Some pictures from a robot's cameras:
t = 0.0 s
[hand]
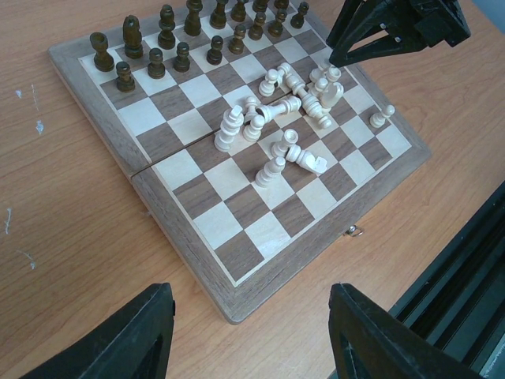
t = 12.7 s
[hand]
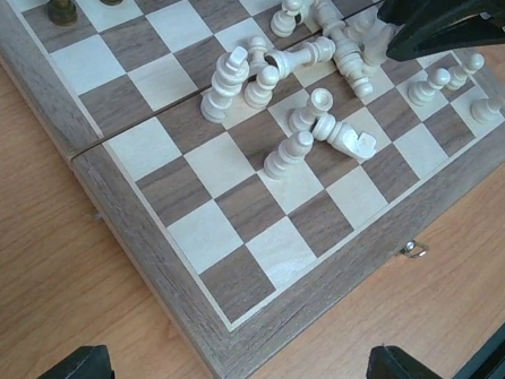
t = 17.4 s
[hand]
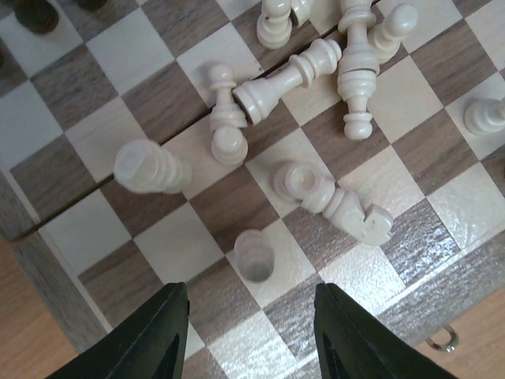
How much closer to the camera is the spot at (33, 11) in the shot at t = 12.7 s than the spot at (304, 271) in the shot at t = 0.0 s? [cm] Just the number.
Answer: 3.8
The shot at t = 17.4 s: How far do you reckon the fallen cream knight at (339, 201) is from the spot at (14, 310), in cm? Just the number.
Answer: 17.9
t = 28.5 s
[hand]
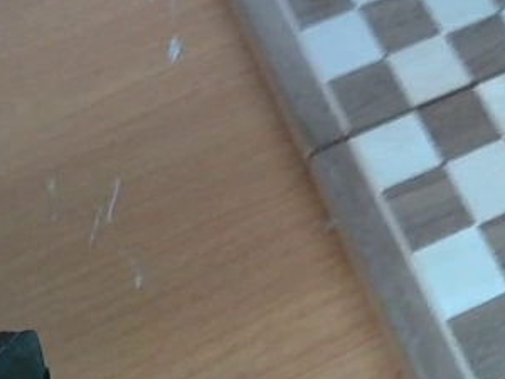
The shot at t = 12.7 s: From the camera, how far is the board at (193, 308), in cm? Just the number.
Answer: 22.0
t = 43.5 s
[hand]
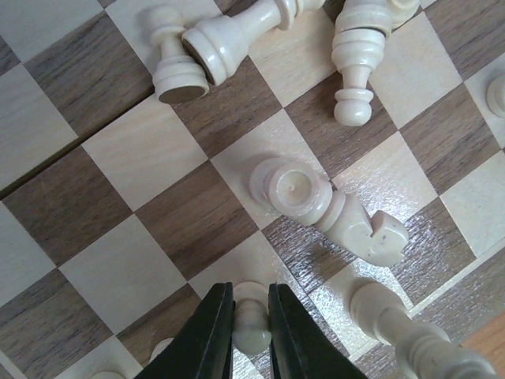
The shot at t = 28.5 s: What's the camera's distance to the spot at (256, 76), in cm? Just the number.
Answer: 33.5
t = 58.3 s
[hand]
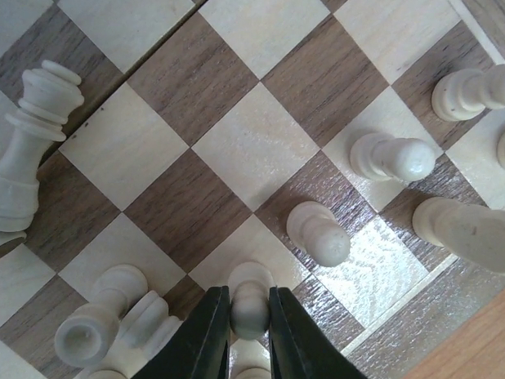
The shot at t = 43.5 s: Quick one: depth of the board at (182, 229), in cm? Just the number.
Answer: 10.4
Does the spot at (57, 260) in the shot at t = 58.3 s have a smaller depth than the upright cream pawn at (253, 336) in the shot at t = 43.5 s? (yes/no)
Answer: No.
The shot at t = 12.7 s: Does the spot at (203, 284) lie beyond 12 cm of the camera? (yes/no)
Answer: Yes.
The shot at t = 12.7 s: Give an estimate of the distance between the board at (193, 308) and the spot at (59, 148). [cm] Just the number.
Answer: 11.0
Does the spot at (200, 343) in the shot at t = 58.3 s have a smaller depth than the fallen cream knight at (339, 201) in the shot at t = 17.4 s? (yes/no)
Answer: Yes.
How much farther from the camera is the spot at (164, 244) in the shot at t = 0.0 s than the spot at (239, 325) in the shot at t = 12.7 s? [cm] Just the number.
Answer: 3.8
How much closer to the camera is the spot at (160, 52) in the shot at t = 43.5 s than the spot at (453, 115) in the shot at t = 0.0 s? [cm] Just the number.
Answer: 31.9
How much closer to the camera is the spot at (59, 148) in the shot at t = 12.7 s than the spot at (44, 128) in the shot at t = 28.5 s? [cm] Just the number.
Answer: 10.3
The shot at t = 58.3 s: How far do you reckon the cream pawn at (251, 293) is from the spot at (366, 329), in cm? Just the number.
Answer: 5.4
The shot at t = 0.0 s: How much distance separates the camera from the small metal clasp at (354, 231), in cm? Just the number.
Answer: 30.3
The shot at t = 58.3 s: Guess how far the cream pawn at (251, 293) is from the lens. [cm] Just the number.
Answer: 8.9
